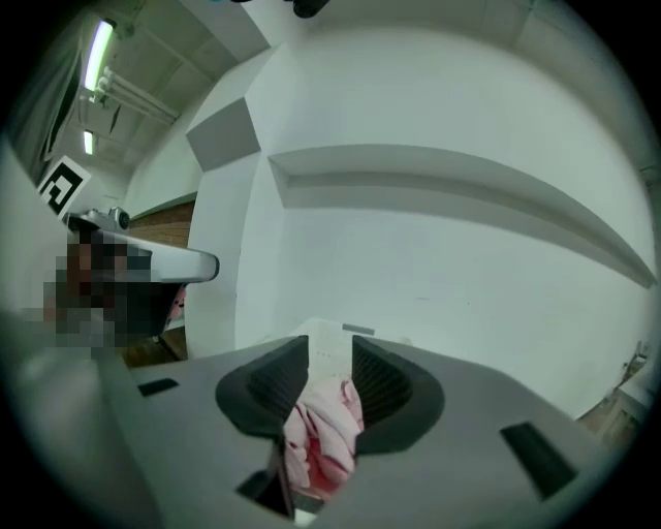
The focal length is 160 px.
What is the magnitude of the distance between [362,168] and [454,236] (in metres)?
0.406

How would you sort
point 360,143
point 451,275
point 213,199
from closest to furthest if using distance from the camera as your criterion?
point 360,143 < point 451,275 < point 213,199

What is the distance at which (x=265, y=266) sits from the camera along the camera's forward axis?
57.1cm

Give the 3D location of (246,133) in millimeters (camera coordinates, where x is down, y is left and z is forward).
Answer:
(-444, 291, 412)

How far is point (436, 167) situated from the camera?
411mm

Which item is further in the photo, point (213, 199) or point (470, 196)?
point (213, 199)

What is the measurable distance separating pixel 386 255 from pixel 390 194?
0.723ft

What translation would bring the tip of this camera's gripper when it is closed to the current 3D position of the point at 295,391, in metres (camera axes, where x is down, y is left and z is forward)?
(0.042, 0.018, -0.013)

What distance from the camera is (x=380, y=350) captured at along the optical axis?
3.28 inches

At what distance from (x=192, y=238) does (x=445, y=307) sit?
1.045 meters

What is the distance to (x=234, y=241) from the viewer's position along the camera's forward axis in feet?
1.512

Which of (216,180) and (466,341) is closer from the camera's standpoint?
(466,341)

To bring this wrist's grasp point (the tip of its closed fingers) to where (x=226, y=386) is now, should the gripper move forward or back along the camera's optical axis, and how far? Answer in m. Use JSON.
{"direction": "back", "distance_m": 0.059}

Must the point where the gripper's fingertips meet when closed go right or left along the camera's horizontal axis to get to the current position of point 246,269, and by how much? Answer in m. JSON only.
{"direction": "left", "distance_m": 0.271}

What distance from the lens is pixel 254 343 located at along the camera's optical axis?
53.1cm

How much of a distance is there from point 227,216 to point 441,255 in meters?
0.749

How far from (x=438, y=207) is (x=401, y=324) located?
0.430 meters

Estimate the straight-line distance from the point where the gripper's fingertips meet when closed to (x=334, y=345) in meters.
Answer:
0.293

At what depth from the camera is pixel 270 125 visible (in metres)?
0.447

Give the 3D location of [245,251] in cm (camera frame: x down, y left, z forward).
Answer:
(-3.2, 27.5, 46.7)

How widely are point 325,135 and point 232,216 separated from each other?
0.406 metres

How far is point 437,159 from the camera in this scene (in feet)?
1.215

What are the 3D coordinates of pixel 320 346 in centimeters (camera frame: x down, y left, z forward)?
(21.2, 2.4, 35.8)

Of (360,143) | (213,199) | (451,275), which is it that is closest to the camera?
(360,143)

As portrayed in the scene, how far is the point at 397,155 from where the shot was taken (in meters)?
0.405

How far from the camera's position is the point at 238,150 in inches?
18.27

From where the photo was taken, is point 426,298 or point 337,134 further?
point 426,298
